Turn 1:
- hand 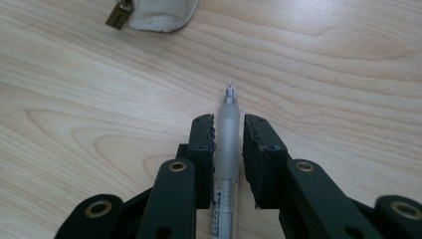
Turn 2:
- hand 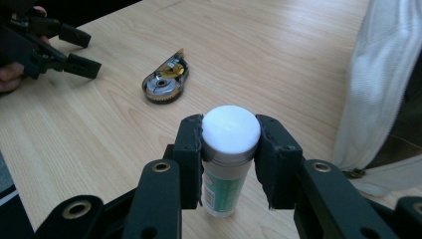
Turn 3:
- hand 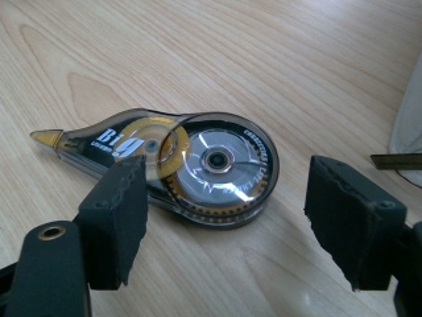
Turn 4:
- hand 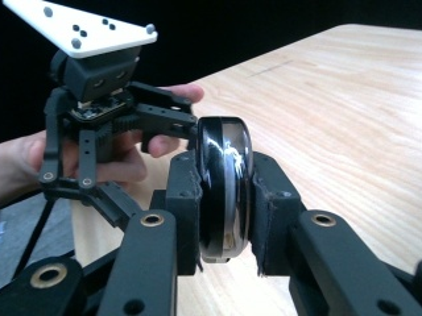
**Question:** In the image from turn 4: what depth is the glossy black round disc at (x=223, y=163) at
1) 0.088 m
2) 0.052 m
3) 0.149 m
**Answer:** 1

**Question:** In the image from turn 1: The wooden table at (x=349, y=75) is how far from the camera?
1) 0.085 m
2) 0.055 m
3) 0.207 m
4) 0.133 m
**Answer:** 4

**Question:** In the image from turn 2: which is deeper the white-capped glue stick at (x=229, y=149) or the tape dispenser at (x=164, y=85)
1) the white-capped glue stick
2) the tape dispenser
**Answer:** 2

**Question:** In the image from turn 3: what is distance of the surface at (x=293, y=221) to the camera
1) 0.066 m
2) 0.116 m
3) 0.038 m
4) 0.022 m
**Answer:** 2

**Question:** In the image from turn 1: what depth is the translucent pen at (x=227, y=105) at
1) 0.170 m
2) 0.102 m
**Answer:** 2

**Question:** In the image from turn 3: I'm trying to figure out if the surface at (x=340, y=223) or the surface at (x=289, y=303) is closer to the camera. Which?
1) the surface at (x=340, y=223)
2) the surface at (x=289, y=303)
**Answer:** 1

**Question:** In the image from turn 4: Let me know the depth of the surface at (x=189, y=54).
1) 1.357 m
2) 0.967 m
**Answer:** 2

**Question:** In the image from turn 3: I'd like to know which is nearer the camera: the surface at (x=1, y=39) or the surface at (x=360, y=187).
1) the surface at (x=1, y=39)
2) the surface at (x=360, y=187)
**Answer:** 2

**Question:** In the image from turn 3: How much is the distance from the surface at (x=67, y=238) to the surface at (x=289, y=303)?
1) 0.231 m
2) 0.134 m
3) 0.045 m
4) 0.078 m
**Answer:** 4

